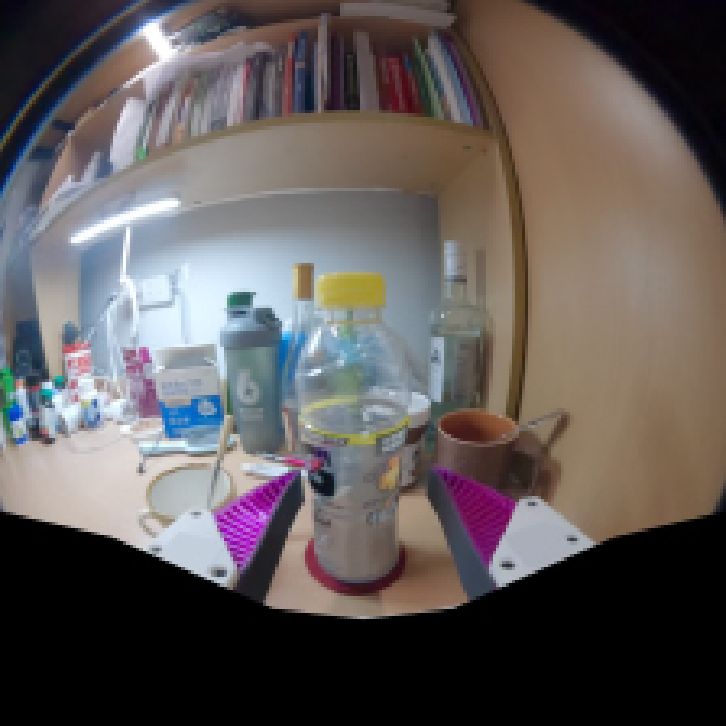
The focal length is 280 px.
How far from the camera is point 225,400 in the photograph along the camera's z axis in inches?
19.29

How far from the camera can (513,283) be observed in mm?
304

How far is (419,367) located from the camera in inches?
29.13

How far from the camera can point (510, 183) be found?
0.28 m

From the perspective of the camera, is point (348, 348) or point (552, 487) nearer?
point (348, 348)

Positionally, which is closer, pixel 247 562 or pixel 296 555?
pixel 247 562

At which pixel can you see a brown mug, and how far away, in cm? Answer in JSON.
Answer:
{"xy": [484, 445], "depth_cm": 25.5}

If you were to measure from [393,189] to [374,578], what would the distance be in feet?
2.07

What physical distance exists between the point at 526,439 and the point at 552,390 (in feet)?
0.25

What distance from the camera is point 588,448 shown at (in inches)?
8.08

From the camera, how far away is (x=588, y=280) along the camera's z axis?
0.20 metres

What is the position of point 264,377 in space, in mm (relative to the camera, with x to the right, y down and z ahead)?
(-146, 23, 393)

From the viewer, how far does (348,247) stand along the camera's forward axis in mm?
668

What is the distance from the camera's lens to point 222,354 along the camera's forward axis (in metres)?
0.67

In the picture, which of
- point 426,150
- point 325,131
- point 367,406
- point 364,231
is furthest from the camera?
point 364,231

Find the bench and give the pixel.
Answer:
[98, 487]

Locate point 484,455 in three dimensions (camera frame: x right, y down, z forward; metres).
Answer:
(0.121, 0.095, 0.258)

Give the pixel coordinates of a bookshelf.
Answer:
[309,82]

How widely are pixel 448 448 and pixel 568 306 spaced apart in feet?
0.66

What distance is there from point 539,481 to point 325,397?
0.30m
